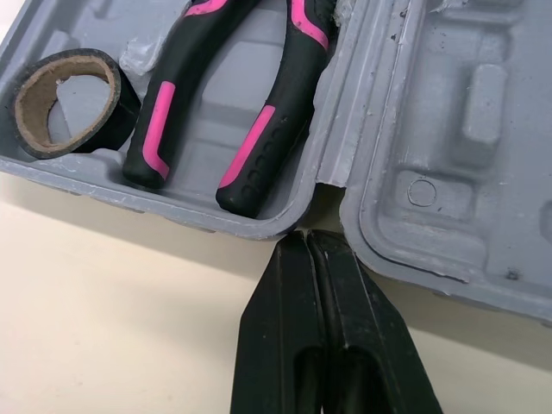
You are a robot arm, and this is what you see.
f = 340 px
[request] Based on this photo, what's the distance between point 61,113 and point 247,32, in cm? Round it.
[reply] My estimate is 7 centimetres.
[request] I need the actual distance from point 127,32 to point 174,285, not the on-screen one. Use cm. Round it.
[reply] Roughly 10 centimetres in a straight line.
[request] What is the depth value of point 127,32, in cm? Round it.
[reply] 13 centimetres, roughly.
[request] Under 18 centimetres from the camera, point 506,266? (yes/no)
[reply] yes
